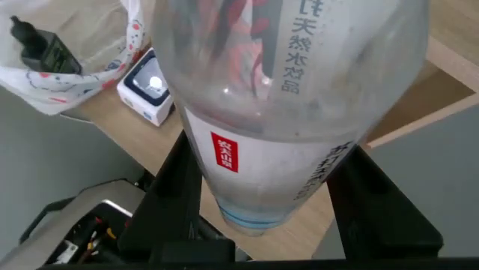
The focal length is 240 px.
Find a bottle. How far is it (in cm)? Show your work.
Pixel: (47, 56)
Edges: (35, 70), (51, 33)
Span in the image = sqrt((51 - 35)^2 + (70 - 33)^2) = 40 px
Real span ≈ 6.9 cm
Depth = focal length * real span / span in the image = 240 * 6.9 / 40 = 41.4 cm
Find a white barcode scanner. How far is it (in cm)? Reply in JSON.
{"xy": [144, 92], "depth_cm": 45.4}
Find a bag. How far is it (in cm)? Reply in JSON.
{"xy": [88, 22], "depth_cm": 53.0}
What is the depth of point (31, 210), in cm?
100.6
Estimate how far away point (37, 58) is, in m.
0.40
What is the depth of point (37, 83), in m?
0.41
